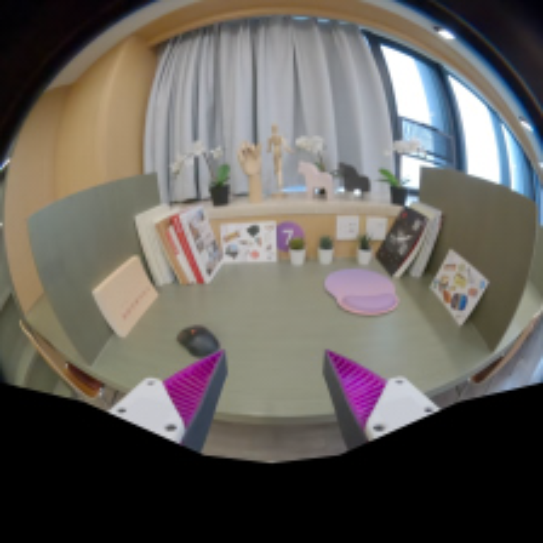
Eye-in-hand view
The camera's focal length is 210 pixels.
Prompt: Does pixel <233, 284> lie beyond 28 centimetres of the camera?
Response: yes

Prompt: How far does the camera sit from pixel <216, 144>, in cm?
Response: That's 99.3 centimetres.

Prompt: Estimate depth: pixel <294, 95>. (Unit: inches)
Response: 33.8 inches or so.

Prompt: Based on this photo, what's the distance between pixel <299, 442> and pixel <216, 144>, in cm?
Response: I get 164.0 centimetres.

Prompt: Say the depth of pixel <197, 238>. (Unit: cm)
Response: About 65.9 centimetres.

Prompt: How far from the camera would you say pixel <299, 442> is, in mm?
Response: Depth: 795 millimetres.

